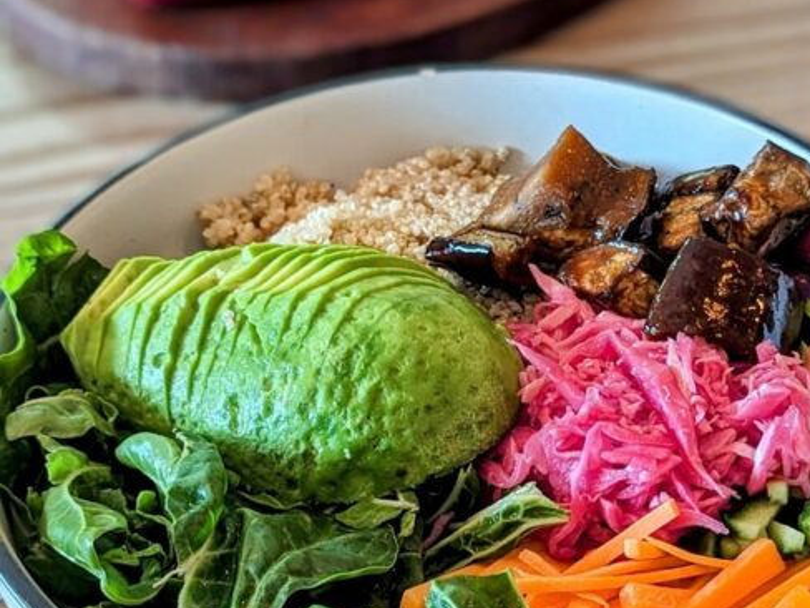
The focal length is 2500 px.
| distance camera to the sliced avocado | 54.1 centimetres |
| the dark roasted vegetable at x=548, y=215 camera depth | 58.5 centimetres |
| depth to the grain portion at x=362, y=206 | 61.2 centimetres |
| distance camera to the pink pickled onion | 53.8 centimetres |
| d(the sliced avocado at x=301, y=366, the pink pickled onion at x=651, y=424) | 7.6 centimetres |
